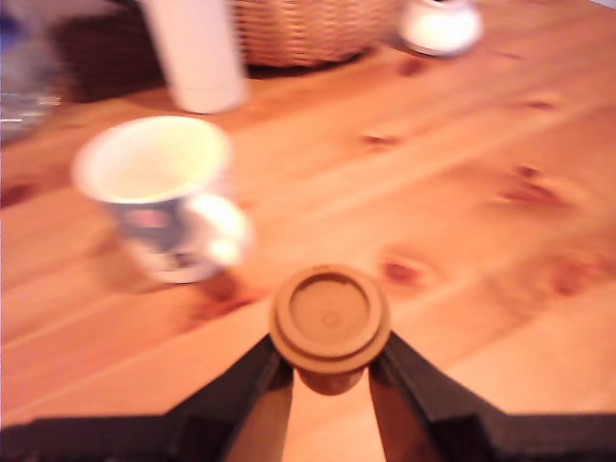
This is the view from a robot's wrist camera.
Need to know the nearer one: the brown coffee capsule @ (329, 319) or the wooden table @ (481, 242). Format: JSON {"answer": "brown coffee capsule"}
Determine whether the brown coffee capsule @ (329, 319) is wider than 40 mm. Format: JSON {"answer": false}
